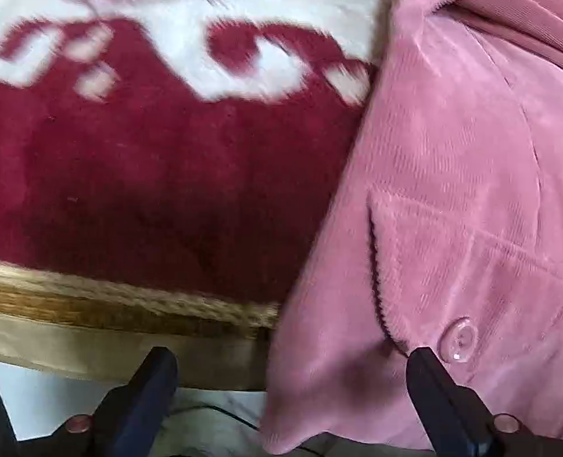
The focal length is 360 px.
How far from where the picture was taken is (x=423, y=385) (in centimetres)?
8.7

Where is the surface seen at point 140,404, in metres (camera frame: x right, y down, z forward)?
(-0.034, 0.042, 0.074)

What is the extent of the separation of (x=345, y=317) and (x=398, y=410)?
4.3cm

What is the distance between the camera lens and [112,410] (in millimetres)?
69

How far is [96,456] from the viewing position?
0.186 ft

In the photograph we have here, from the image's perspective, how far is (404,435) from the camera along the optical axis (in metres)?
0.11

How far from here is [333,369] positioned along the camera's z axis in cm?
10.9

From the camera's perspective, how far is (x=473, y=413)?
0.07 metres

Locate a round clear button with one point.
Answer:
(458, 338)

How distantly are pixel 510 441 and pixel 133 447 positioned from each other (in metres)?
0.09

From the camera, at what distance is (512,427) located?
0.06 m

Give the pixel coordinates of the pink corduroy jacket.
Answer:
(493, 182)

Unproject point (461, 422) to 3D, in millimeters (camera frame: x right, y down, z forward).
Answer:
(41, 44, 65)

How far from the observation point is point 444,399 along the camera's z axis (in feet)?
0.24
